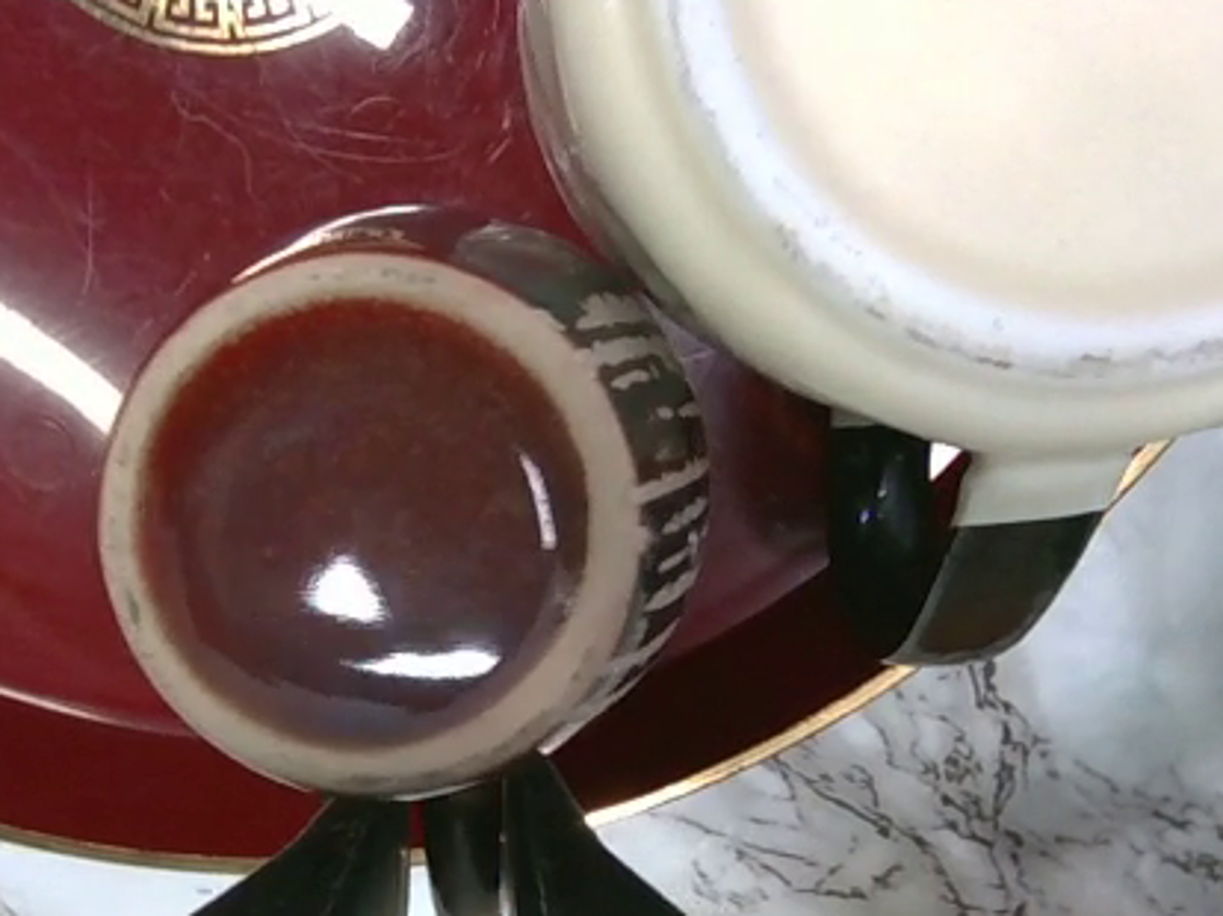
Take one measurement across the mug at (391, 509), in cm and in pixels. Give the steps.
Physical size: about 5.0 cm
Edges: (128, 642), (677, 367)
Size in pixels = sqrt((677 - 128)^2 + (642 - 367)^2) = 614 px
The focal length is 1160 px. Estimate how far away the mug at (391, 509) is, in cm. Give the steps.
Depth = focal length * physical size / size in pixels = 1160 * 5.0 / 614 = 9.4 cm
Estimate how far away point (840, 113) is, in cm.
8.2
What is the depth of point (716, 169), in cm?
8.4
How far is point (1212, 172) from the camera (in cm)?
8.3
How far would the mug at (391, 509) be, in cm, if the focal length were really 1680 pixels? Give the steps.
Depth = focal length * physical size / size in pixels = 1680 * 5.0 / 614 = 13.7 cm
